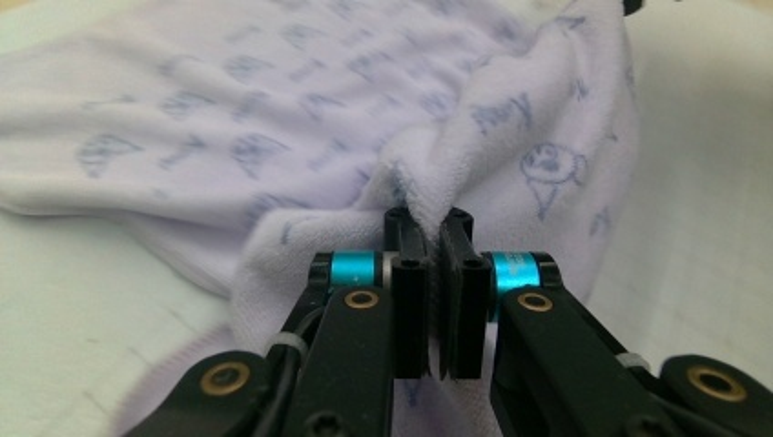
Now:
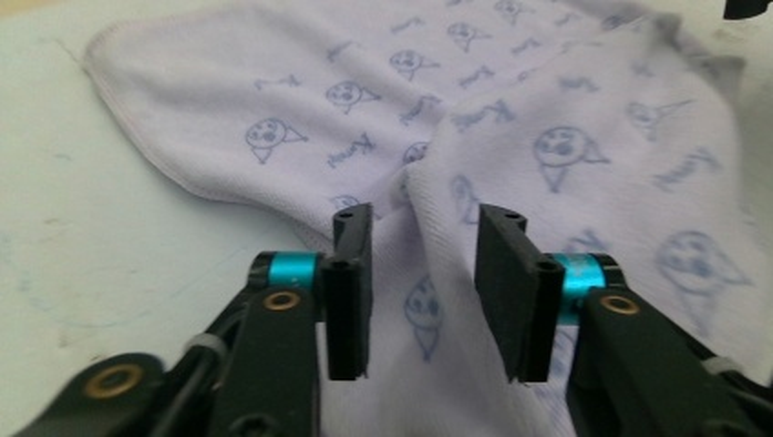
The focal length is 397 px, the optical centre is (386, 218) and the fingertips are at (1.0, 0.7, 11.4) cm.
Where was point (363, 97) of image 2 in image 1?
[199, 104]
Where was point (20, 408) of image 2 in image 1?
out of view
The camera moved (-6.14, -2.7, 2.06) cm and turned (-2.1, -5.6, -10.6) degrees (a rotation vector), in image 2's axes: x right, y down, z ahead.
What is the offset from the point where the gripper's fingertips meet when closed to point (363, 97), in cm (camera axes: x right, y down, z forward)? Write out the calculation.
Match in image 1: (199, 104)
Lens distortion: small
Without the rotation = (199, 104) rotated by (2.1, 5.6, 10.6) degrees = (267, 64)
Disparity in x = 267 - 363 = -96 px
Pixels from centre = 267 - 386 = -119 px
Depth = (focal length * move right - pixels from centre * move ahead) / disparity = (397 * (-6.14) - (-119) * 2.06) / (-96) = (-2437.58 - (-245.14)) / (-96) = -2192.44 / (-96) = 22.8 cm
Right of the camera = (x - centre x) * depth / focal length = (363 - 386) * 22.8 / 397 = -1.3 cm
Down from the camera = (y - centre y) * depth / focal length = (97 - 218) * 22.8 / 397 = -6.9 cm
From the fingertips = (right, down, depth) - fingertips = (-1.3, -6.9, 22.8) - (1.0, 0.7, 11.4) = (-2.3, -7.6, 11.4) cm
Is that point where the fingertips would close? no
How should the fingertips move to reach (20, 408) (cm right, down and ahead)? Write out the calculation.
Match in image 1: out of view, so can't triangulate
Estimated depth ~ 13.0 cm
Right of the camera = (x - centre x) * depth / focal length = (20 - 386) * 13.0 / 397 = -12.0 cm
Down from the camera = (y - centre y) * depth / focal length = (408 - 218) * 13.0 / 397 = 6.2 cm
From the fingertips = (right, down, depth) - fingertips = (-12.0, 6.2, 13.0) - (1.0, 0.7, 11.4) = (-13.0, 5.5, 1.6) cm
Is that point where the fingertips would close? no
